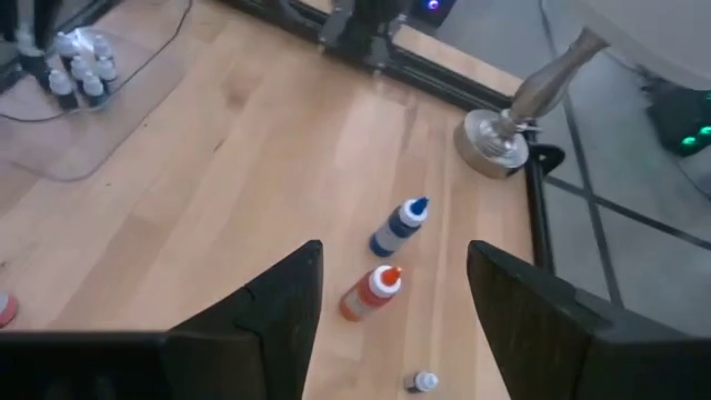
For the fingertips to be even with the tiny dark food coloring bottle at pixel x=423, y=381, the arm must advance 0.174m.
Relative to the end effector, the blue bottle at pixel x=408, y=216 falls on the right.
Compared with the jaws, the tiny dark food coloring bottle at pixel x=423, y=381 is off to the right.
In the pointing direction, the distance still to close between the jaws and the blue bottle at pixel x=408, y=216 is 0.260m.
